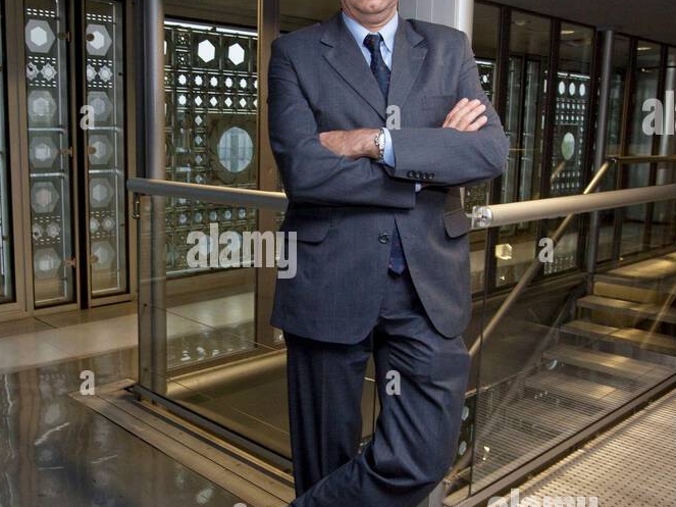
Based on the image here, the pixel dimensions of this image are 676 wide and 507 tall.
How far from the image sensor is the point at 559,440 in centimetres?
299

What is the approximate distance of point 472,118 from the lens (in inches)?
68.7

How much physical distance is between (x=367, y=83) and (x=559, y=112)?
19.5 feet

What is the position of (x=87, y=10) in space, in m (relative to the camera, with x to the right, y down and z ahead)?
(-1.75, -1.69, 5.37)

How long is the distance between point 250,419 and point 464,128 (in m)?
1.83

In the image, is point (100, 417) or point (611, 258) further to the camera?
point (611, 258)

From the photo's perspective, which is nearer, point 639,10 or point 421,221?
point 421,221

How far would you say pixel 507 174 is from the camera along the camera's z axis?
22.5 feet

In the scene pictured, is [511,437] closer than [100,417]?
Yes

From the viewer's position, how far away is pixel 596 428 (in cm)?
325

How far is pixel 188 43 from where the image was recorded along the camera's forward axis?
17.9 feet

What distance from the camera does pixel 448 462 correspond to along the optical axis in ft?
5.93

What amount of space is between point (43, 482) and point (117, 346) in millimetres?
1954

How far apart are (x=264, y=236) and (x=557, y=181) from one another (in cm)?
391

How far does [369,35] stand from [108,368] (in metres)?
2.97

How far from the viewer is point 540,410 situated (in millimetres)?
2933

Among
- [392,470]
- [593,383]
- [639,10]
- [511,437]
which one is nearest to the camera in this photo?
[392,470]

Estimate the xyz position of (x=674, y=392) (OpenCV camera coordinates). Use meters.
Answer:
(1.56, 0.66, 3.86)

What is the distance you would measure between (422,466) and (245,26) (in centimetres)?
458

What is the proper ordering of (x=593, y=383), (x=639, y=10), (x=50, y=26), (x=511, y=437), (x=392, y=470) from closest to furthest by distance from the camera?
(x=392, y=470)
(x=511, y=437)
(x=593, y=383)
(x=50, y=26)
(x=639, y=10)

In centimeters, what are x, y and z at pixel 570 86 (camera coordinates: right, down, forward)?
(206, -149, 745)

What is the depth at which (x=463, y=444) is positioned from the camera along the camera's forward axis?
8.18 feet

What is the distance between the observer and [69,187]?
214 inches
